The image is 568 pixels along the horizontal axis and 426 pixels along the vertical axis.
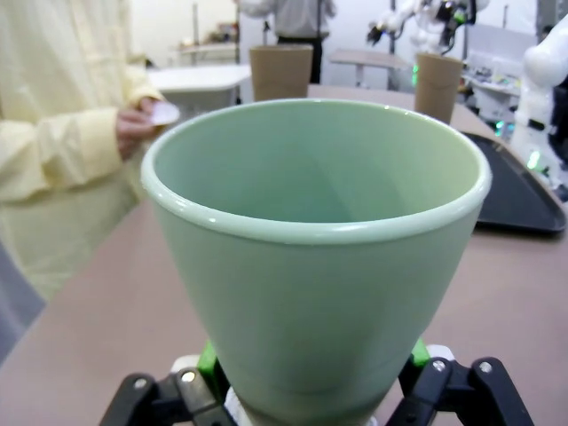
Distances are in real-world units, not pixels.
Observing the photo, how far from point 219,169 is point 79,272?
0.812 ft

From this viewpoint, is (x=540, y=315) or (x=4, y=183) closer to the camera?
(x=540, y=315)

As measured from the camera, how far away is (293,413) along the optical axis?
3.50 inches

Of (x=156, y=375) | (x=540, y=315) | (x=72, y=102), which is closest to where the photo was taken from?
(x=156, y=375)

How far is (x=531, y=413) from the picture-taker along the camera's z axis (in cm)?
14.1

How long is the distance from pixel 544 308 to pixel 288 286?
0.957 ft

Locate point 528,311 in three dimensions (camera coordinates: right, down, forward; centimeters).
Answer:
(21.3, 8.0, 21.5)

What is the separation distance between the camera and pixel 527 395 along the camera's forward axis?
0.499 ft

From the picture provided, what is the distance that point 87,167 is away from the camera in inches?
16.60

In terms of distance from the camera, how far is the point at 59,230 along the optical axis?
0.448 meters

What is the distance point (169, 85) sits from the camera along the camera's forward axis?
1.105m

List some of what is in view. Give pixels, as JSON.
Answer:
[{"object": "small white disc", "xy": [166, 112]}]

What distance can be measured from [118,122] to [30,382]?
0.389 metres

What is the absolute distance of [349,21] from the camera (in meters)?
3.056

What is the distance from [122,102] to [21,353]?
0.496m

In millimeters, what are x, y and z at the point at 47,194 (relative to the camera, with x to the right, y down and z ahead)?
(-367, -37, 410)

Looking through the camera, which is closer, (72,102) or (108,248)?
(108,248)

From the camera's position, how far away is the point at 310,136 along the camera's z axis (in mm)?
111
